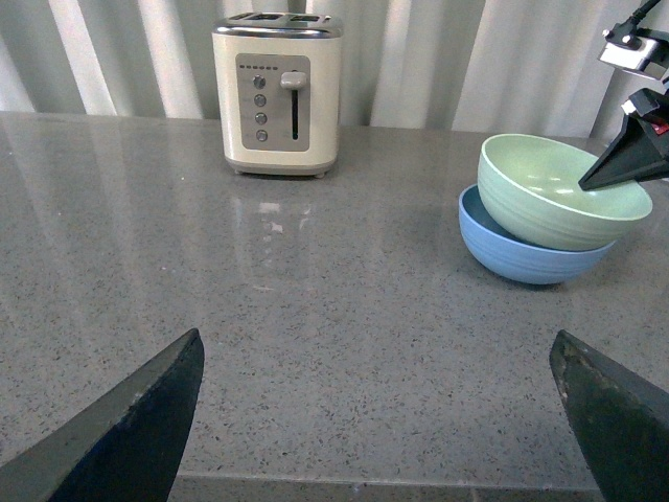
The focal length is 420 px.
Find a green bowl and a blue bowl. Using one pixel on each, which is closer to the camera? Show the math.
Green bowl: at (533, 196), depth ~ 31.0 cm
Blue bowl: at (521, 261), depth ~ 34.4 cm
Compare the depths: 31.0 < 34.4
Closer to the camera: green bowl
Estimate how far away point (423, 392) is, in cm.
27.3
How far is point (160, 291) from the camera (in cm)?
35.0
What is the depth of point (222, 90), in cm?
49.2
